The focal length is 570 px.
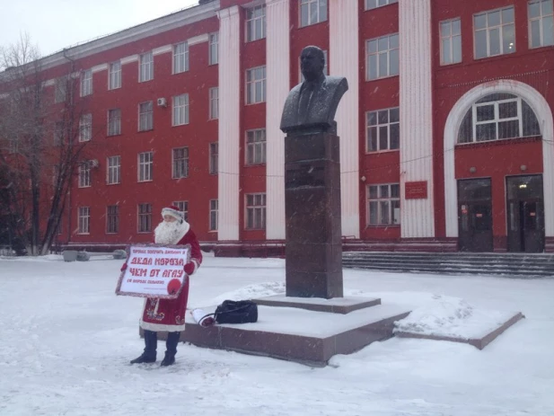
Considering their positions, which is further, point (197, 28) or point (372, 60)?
point (197, 28)

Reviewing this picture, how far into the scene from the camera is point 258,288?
38.3ft

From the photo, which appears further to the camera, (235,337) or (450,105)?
(450,105)

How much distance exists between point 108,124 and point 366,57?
56.0 feet

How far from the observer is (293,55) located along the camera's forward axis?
2648 cm

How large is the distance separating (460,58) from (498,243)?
24.2 ft

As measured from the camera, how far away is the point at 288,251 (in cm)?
891

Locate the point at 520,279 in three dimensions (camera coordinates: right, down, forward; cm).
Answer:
(704, 208, 1654)

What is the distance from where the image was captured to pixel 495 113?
2157 cm

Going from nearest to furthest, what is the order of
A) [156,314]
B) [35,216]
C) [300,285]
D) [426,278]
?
1. [156,314]
2. [300,285]
3. [426,278]
4. [35,216]

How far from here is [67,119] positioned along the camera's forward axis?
32291 mm

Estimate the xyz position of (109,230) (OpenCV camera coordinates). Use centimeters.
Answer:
(-991, 133, 3398)

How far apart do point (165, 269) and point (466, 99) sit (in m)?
18.6

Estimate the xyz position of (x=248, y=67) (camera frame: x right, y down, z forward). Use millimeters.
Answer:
(-1408, -6865, 28048)

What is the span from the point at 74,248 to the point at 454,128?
23.4m

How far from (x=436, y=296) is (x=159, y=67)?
2568 centimetres

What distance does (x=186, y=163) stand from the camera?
30613 millimetres

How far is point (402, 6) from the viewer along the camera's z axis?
924 inches

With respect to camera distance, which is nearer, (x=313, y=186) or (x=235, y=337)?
(x=235, y=337)

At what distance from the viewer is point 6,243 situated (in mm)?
33419

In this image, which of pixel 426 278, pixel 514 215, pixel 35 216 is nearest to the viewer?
pixel 426 278

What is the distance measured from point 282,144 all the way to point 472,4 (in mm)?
9723

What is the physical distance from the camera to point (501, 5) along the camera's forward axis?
21.6 meters
